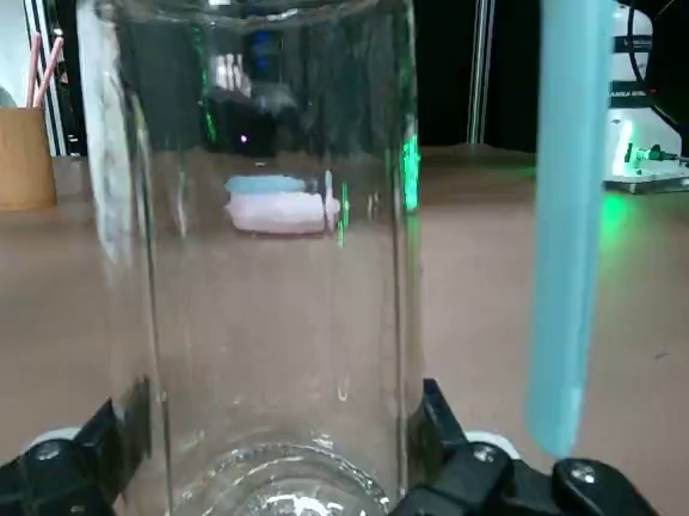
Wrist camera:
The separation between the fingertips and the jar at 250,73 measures 10.5 cm.
